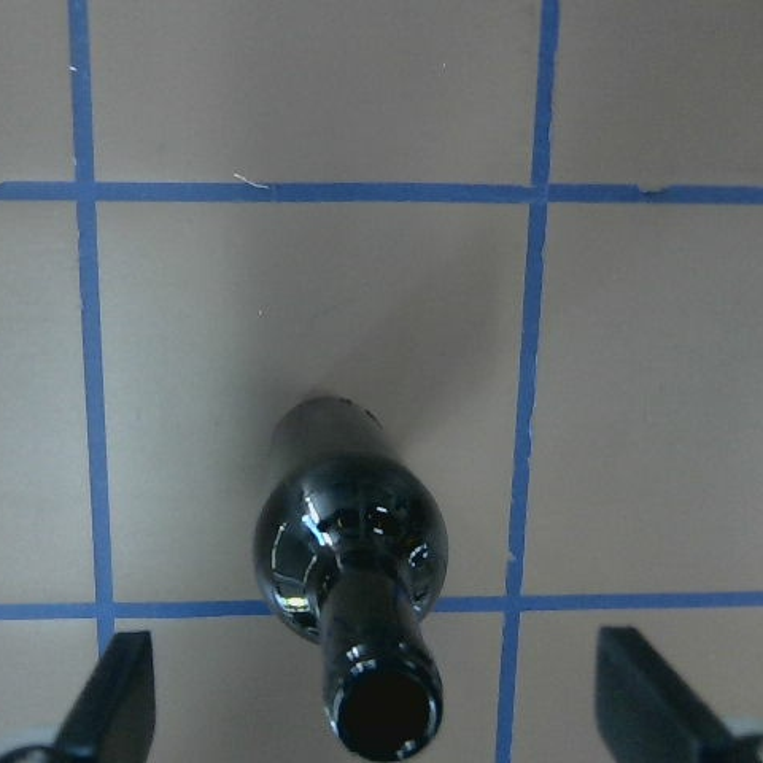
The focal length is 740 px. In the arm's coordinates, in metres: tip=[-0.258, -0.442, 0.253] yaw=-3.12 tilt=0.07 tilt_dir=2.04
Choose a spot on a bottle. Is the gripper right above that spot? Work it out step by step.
Bottle: pixel (348, 531)
Spot straight below the gripper: (339, 500)
Gap right in the image ≈ 0.003 m
Gap up in the image ≈ -0.009 m
Image right, in the arm's axes = (cos(yaw), sin(yaw)) = (cos(-3.12), sin(-3.12)) = (-1.000, -0.022)
Image up, in the arm's axes = (-sin(yaw), cos(yaw)) = (0.022, -1.000)
Move = gap right × image right + gap up × image up = 0.003 × (-1.000, -0.022) + (-0.009) × (0.022, -1.000) = (-0.003, 0.009) m
Goal = tip + move = (-0.258, -0.442) + (-0.003, 0.009) = (-0.261, -0.433) m
Length of the move = √((-0.003)² + 0.009²) = 0.009 m
Lined up (within 0.02 m)? 0.009 < 0.02, so yes
